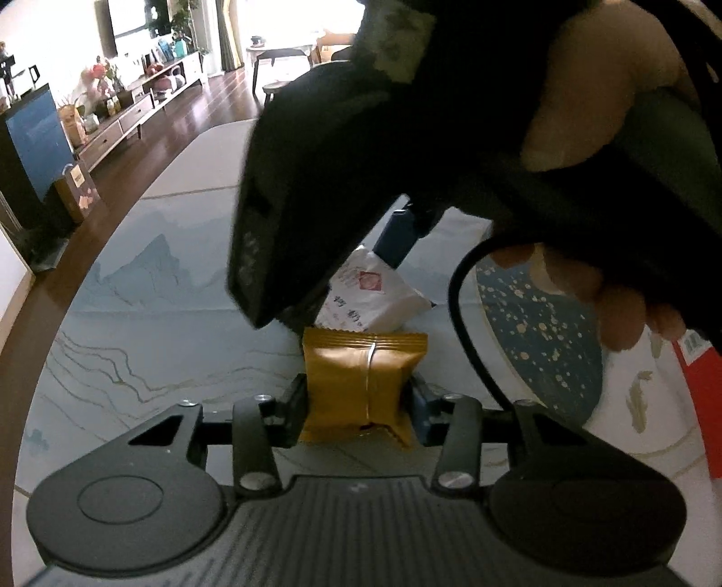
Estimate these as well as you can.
The spot at pixel (329, 551) is at a depth of 4.2 centimetres.
The distance from the camera to the spot at pixel (436, 449) is 15.3 centimetres.
Looking through the camera, the spot at pixel (210, 552) is about 3.9 centimetres away.
The z-distance from the camera to the spot at pixel (144, 146) is 213.1 centimetres.
Measured in 3D, the distance from the spot at pixel (332, 26) to the spot at pixel (436, 449) is 457.8 centimetres.
The distance between the lens and the spot at pixel (238, 139) is 36.6 centimetres.
The picture puts the spot at pixel (332, 26) at a depth of 313.8 centimetres.
The spot at pixel (67, 273) appears at a camera distance of 125.4 centimetres.
